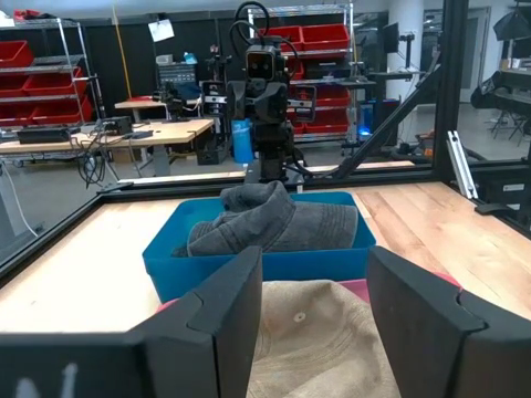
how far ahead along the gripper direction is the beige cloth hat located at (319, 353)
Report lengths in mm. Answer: The beige cloth hat located at (319, 353): 111 millimeters.
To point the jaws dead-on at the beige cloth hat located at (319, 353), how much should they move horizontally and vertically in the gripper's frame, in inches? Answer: The gripper should go 0.6 inches right and 5.4 inches down.
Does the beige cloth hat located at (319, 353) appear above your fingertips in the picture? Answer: No.
